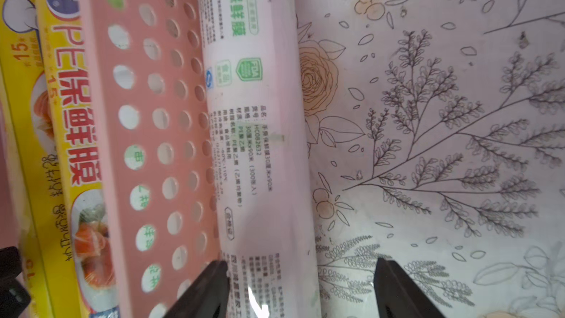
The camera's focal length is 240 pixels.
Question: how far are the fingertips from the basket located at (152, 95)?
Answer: 3.6 inches

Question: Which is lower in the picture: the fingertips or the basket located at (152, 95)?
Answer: the fingertips

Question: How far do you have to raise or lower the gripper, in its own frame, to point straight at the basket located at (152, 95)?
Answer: up by 2.3 inches

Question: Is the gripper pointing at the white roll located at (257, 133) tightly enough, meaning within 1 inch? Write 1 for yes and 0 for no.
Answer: 0

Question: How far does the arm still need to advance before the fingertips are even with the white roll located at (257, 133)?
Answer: 1.3 inches

